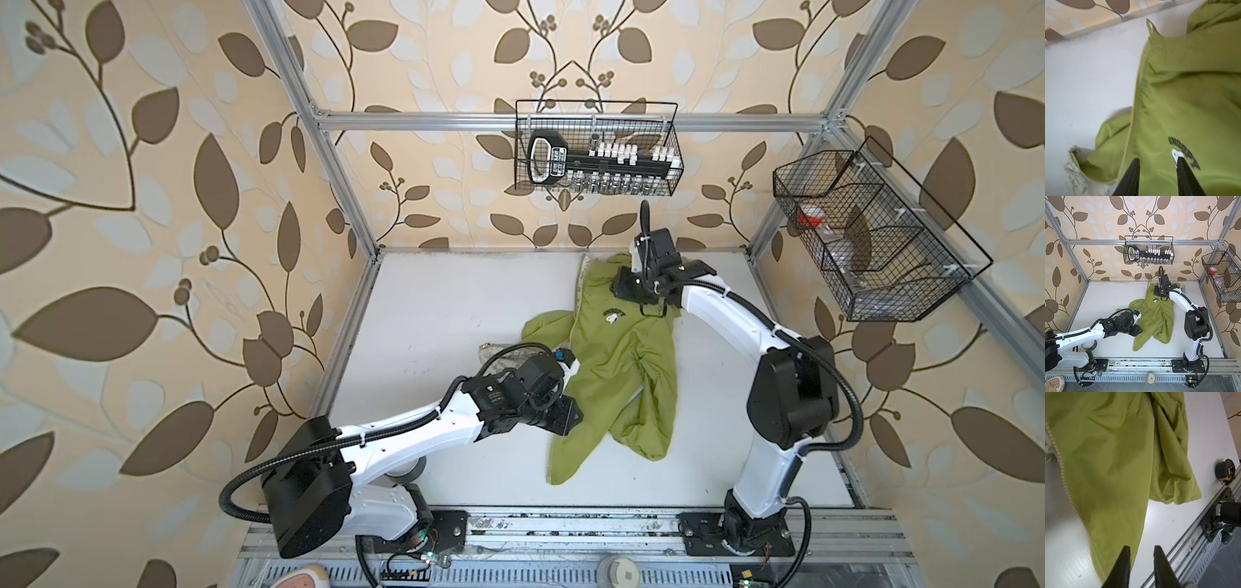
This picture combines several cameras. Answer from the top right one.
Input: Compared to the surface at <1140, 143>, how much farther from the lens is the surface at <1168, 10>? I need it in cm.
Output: About 6.6 cm.
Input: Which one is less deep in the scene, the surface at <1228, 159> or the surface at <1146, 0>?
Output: The surface at <1228, 159>.
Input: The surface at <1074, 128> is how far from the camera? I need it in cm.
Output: About 38.6 cm.
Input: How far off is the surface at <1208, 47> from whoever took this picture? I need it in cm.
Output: About 14.3 cm.
